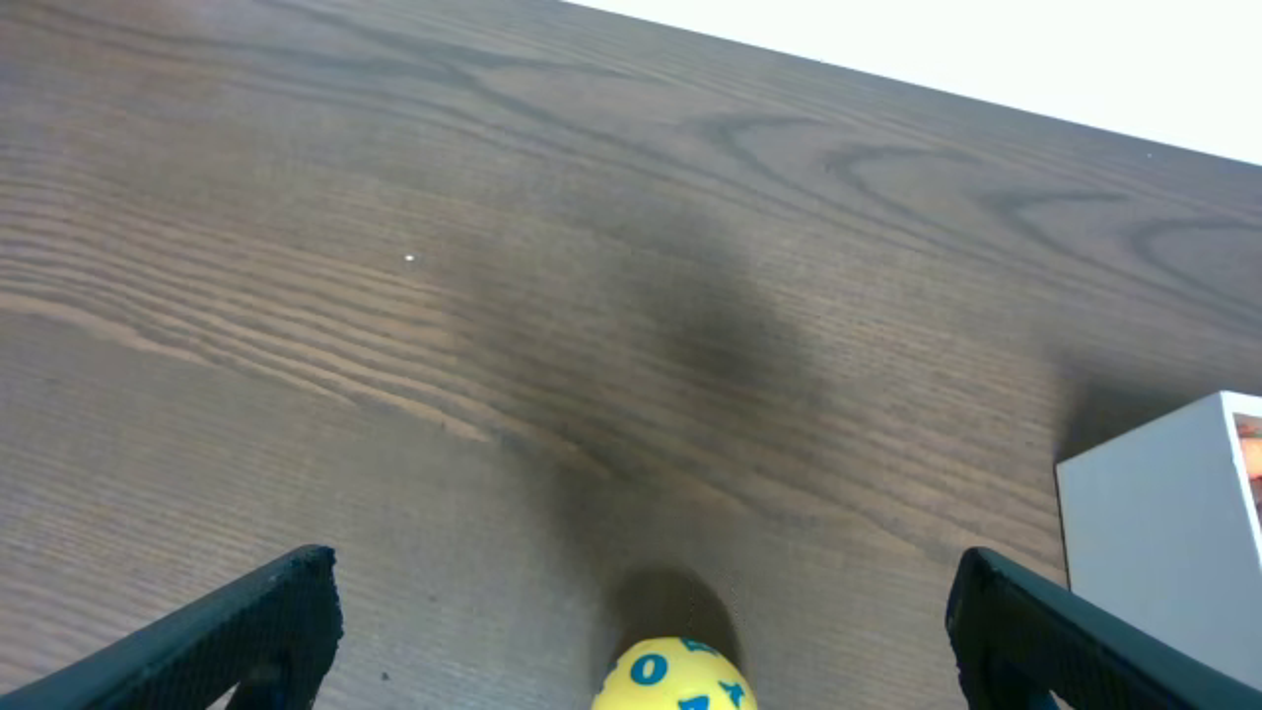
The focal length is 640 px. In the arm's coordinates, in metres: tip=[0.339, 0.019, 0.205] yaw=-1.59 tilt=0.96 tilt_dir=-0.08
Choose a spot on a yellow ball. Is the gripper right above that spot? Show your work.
Yellow ball: pixel (673, 673)
Going straight down, the gripper lands at: (589, 662)
Error right in the image ≈ 0.029 m
Error up in the image ≈ -0.005 m
Image right, in the arm's axes = (cos(yaw), sin(yaw)) = (cos(-1.59), sin(-1.59)) = (-0.019, -1.000)
Image up, in the arm's axes = (-sin(yaw), cos(yaw)) = (1.000, -0.019)
Move = error right · image right + error up · image up = 0.029 · (-0.019, -1.000) + (-0.005) · (1.000, -0.019) = (-0.006, -0.029) m
Goal = tip + move = (0.339, 0.019) + (-0.006, -0.029) = (0.333, -0.010) m
Length of the move = √((-0.006)² + (-0.029)²) = 0.030 m
Lined up (within 0.02 m)? 0.030 ≥ 0.02, so no
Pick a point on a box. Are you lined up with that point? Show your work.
Box: pixel (1158, 503)
Going straight down, the gripper lands at: (589, 662)
Error right in the image ≈ 0.244 m
Error up in the image ≈ 0.062 m
Image right, in the arm's axes = (cos(yaw), sin(yaw)) = (cos(-1.59), sin(-1.59)) = (-0.019, -1.000)
Image up, in the arm's axes = (-sin(yaw), cos(yaw)) = (1.000, -0.019)
Move = error right · image right + error up · image up = 0.244 · (-0.019, -1.000) + 0.062 · (1.000, -0.019) = (0.057, -0.245) m
Goal = tip + move = (0.339, 0.019) + (0.057, -0.245) = (0.396, -0.226) m
Length of the move = √(0.057² + (-0.245)²) = 0.252 m
Lined up (within 0.02 m)? 0.252 ≥ 0.02, so no
